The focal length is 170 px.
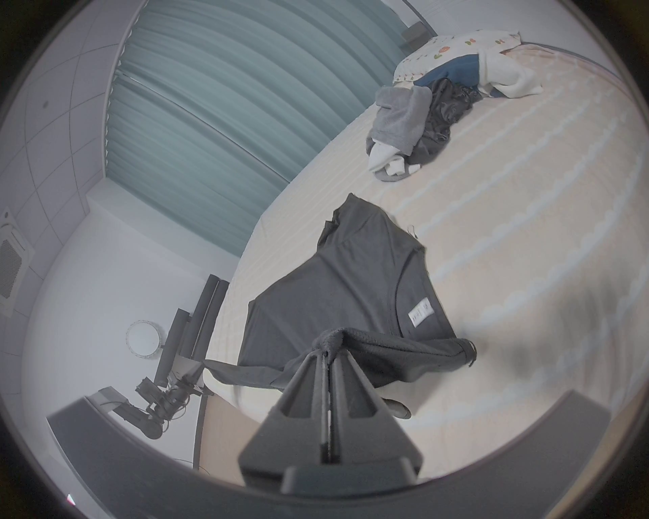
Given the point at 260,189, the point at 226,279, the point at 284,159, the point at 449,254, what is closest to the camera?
the point at 449,254

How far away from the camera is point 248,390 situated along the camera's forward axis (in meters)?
0.380

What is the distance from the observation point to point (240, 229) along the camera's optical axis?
7.354 feet

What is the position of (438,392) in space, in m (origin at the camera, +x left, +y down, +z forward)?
(-0.116, 0.135, 0.132)

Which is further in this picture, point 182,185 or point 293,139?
point 182,185

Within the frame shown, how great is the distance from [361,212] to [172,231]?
9.321ft

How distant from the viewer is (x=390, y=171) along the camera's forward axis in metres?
0.340

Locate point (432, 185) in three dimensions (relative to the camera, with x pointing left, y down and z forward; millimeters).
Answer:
(-190, -129, 265)

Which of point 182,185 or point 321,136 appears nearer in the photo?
point 321,136

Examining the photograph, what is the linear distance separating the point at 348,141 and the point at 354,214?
64.5cm

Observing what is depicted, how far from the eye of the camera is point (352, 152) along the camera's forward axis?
645 millimetres

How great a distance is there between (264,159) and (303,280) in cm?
158.1

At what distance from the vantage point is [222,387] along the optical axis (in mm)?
507

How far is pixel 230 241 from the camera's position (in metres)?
2.410

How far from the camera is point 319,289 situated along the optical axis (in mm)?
360

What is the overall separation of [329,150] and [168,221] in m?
2.560

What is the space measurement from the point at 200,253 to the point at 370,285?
2751 mm

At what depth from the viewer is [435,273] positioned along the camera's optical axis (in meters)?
0.202

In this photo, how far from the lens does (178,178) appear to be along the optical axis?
1568 millimetres

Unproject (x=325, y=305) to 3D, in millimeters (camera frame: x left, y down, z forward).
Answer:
(-2, 86, 325)

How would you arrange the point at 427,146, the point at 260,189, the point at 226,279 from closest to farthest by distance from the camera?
the point at 427,146
the point at 260,189
the point at 226,279

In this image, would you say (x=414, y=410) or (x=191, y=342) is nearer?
(x=414, y=410)

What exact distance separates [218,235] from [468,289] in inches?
108.17
